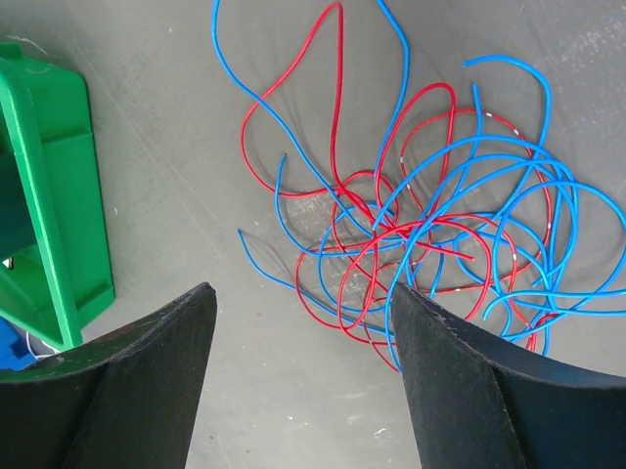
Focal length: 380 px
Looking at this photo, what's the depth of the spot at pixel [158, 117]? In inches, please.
~10.1 inches

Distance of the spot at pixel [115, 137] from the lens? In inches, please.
~11.0 inches

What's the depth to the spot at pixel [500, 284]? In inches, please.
~8.3 inches

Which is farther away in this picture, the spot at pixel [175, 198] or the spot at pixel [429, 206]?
the spot at pixel [175, 198]

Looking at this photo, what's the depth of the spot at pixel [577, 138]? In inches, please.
~6.5 inches

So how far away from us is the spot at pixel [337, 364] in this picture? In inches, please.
~11.5 inches

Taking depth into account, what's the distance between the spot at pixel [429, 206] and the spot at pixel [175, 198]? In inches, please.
~7.4 inches

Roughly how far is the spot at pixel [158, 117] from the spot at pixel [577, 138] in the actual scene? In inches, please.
~9.5 inches

